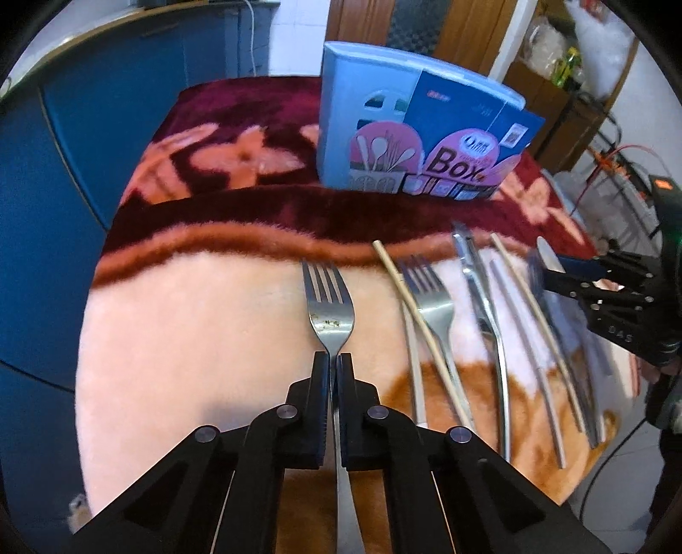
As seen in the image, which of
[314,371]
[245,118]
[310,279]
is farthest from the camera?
[245,118]

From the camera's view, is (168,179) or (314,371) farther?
(168,179)

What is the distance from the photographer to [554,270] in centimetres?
17.2

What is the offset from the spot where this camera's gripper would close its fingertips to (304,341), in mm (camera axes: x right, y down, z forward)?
(-16, -9, 3)

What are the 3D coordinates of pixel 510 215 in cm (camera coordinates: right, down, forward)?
(17.7, -7.8, 21.7)

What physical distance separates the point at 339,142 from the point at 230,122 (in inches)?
6.20

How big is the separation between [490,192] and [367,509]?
278 mm

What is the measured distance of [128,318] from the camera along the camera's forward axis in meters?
0.123

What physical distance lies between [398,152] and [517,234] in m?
0.144

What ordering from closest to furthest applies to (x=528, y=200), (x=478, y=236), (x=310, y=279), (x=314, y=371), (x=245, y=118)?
(x=314, y=371) → (x=310, y=279) → (x=478, y=236) → (x=245, y=118) → (x=528, y=200)

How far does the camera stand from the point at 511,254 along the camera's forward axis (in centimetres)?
18.8

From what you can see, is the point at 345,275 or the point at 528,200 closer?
the point at 345,275

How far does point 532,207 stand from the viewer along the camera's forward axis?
0.236 metres

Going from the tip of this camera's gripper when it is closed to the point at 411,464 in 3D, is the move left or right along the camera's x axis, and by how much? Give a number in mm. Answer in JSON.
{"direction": "right", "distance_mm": 19}

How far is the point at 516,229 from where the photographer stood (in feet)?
0.684

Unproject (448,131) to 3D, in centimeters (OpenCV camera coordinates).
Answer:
(7.6, -10.8, 14.2)

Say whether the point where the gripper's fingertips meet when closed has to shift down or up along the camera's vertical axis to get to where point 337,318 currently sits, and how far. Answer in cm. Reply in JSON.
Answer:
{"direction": "up", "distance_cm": 2.2}

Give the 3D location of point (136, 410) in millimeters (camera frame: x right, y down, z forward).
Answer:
(-108, 64, 101)

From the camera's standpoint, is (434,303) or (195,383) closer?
(195,383)

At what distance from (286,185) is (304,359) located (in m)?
0.130

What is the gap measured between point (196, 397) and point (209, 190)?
17.2cm

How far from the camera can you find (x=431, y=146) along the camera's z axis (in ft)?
0.508

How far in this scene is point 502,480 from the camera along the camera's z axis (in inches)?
1.75

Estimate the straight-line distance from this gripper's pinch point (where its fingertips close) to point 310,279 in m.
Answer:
0.045

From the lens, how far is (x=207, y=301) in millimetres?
136

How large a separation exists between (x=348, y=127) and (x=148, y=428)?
8.51 inches

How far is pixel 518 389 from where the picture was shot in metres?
0.134
